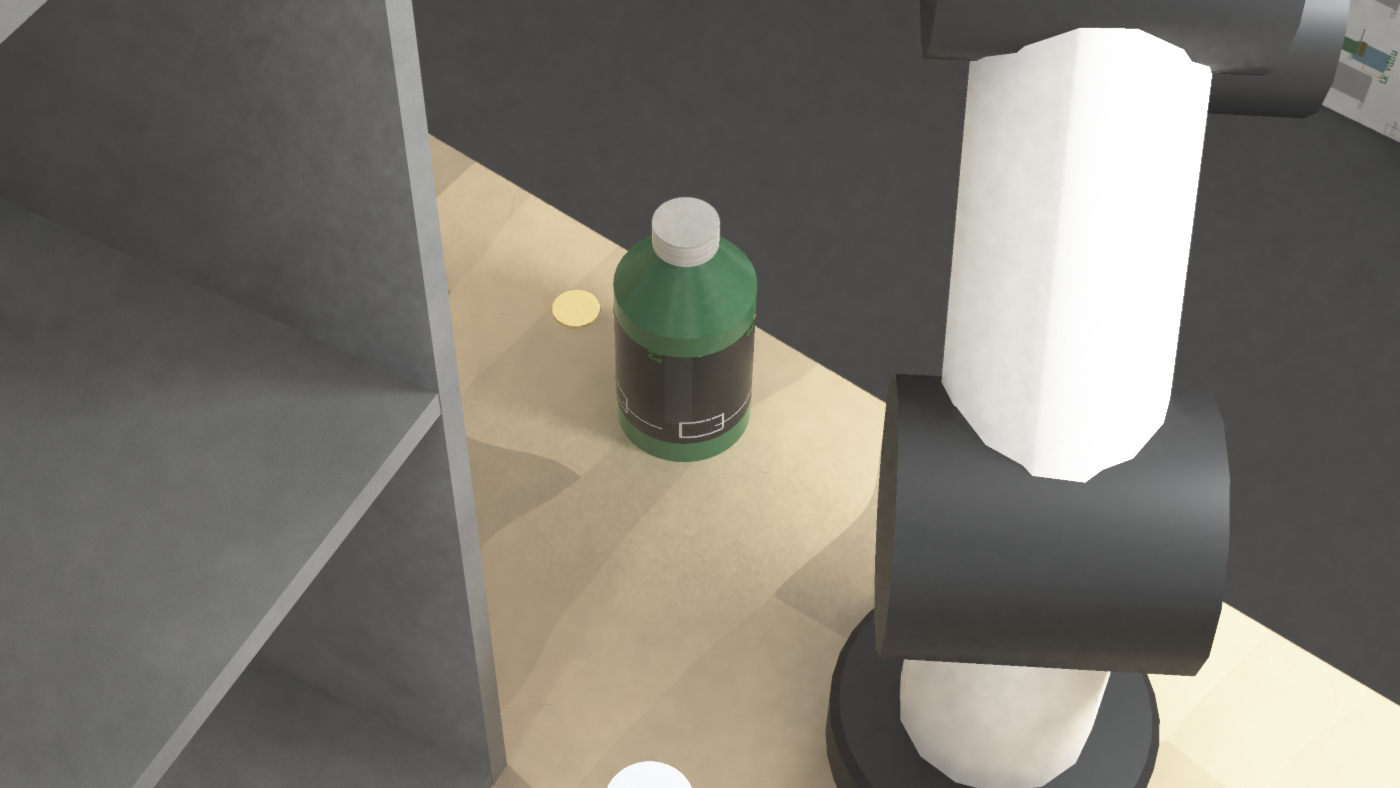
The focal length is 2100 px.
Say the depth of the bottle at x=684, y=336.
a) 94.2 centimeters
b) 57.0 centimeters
a) 94.2 centimeters

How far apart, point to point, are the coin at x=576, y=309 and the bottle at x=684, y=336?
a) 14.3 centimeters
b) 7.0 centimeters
a) 14.3 centimeters

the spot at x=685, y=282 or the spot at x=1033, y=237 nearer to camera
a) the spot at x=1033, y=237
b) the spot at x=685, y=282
a) the spot at x=1033, y=237

